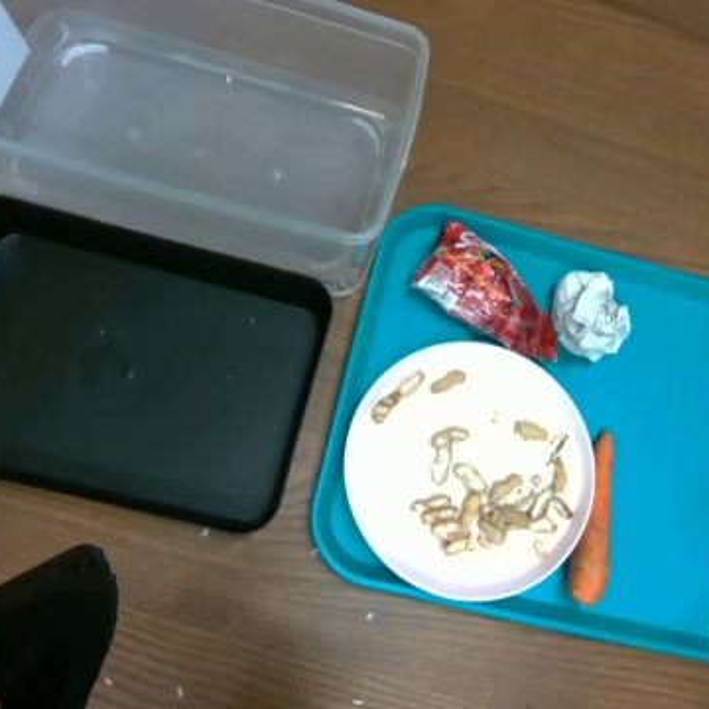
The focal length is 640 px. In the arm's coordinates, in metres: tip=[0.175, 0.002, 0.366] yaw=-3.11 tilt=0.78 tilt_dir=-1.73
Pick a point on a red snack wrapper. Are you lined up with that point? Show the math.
Red snack wrapper: pixel (465, 276)
Where the gripper would land if lowered straight down: (315, 561)
Error right in the image ≈ 0.104 m
Error up in the image ≈ 0.218 m
Image right, in the arm's axes = (cos(yaw), sin(yaw)) = (cos(-3.11), sin(-3.11)) = (-1.000, -0.032)
Image up, in the arm's axes = (-sin(yaw), cos(yaw)) = (0.032, -1.000)
Move = error right × image right + error up × image up = 0.104 × (-1.000, -0.032) + 0.218 × (0.032, -1.000) = (-0.097, -0.221) m
Goal = tip + move = (0.175, 0.002) + (-0.097, -0.221) = (0.078, -0.219) m
Length of the move = √((-0.097)² + (-0.221)²) = 0.241 m
Lined up (within 0.02 m)? 0.241 ≥ 0.02, so no
